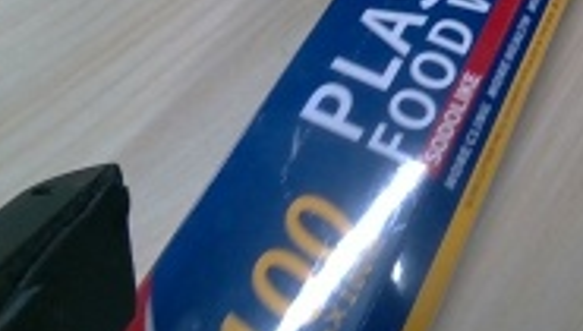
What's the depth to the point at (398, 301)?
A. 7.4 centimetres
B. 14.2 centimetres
B

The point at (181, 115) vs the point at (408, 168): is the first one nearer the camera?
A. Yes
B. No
B

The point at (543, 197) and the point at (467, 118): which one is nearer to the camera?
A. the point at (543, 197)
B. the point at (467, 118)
B

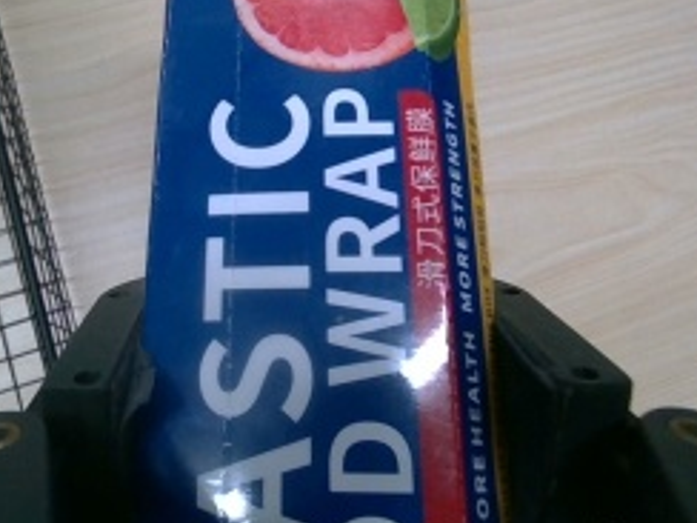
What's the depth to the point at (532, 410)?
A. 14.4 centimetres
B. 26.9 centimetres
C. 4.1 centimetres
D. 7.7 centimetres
D

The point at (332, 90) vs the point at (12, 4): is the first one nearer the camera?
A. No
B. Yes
B

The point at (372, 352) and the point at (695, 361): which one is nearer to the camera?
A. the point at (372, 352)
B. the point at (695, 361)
A

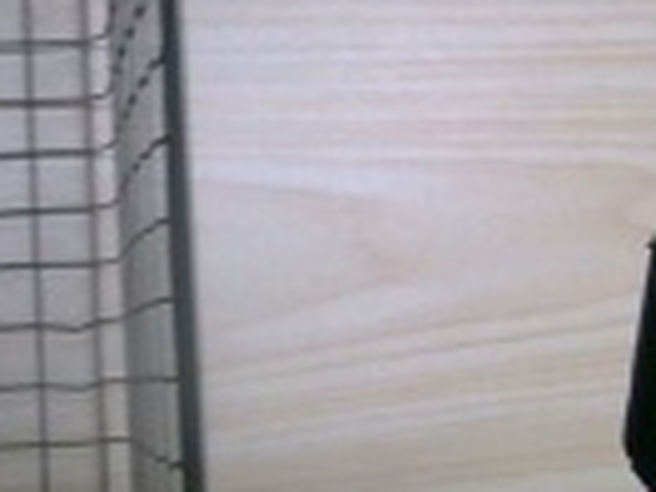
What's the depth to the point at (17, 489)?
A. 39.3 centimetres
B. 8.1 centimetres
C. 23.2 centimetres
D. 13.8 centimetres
C

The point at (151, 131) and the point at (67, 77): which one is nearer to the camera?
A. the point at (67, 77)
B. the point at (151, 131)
B

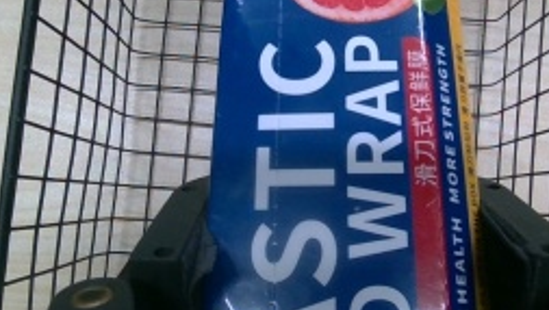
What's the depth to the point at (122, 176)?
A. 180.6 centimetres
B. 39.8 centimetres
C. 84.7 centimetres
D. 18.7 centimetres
D

